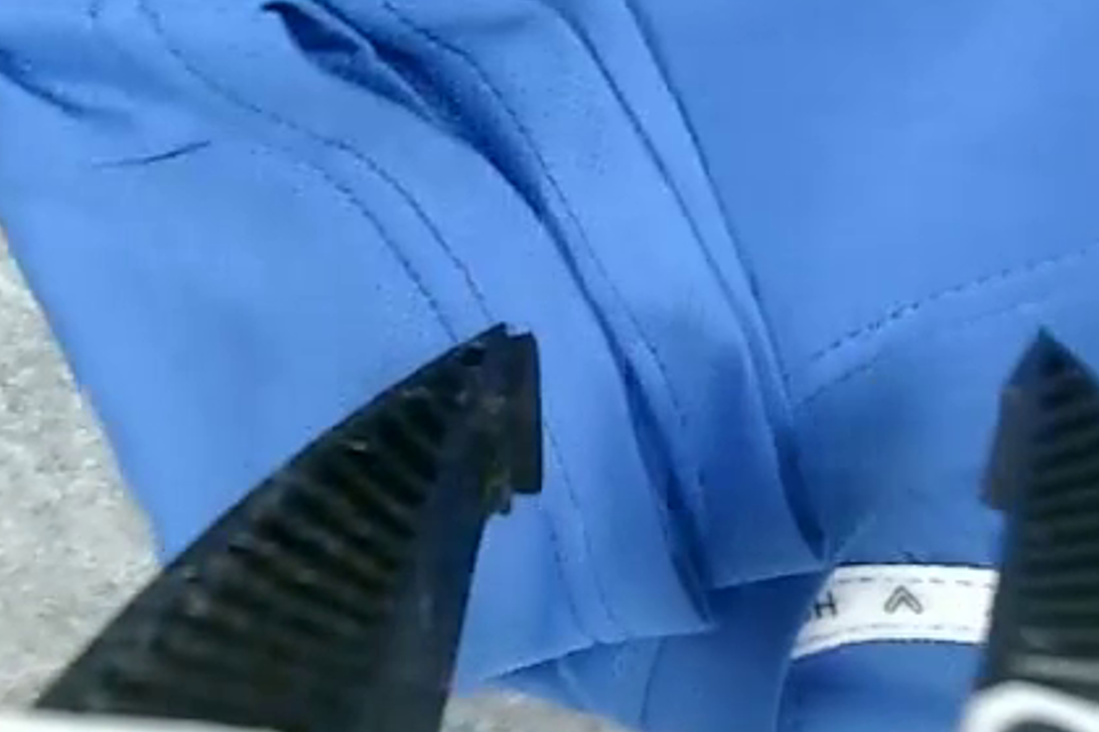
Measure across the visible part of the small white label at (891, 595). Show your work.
Physical span ≈ 1.1 cm
Opposite edges: (889, 565), (895, 641)
Apparent span = sqrt((895 - 889)^2 + (641 - 565)^2) = 76 px
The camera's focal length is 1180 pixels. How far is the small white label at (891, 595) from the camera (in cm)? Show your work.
Distance = focal length * physical span / apparent span = 1180 * 1.1 / 76 = 17.1 cm
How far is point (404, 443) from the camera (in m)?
0.110
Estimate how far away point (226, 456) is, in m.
0.166
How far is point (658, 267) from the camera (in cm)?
15.6
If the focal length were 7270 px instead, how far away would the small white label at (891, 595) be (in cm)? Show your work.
Distance = focal length * physical span / apparent span = 7270 * 1.1 / 76 = 105.2 cm
